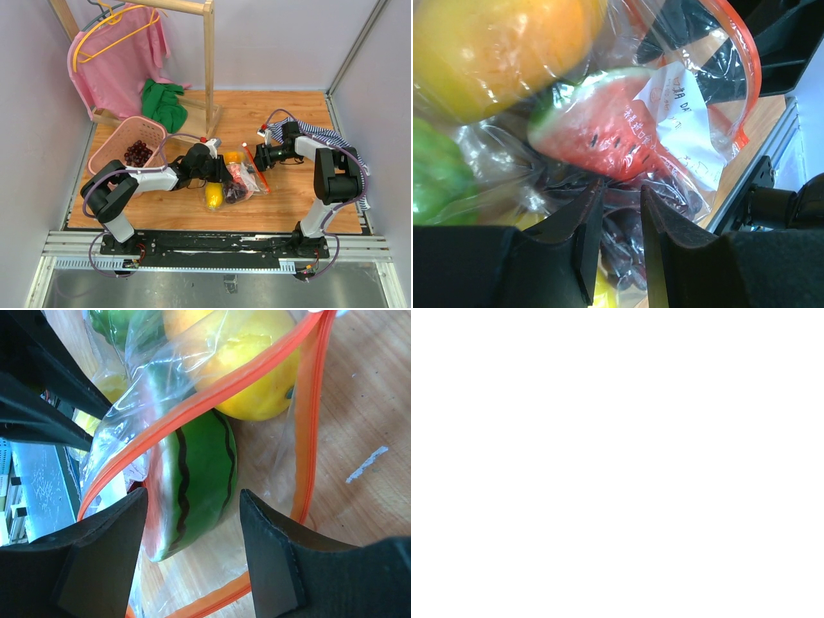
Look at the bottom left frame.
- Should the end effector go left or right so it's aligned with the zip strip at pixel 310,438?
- Right, I think.
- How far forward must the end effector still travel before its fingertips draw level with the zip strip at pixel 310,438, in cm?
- About 1.9cm, forward only.
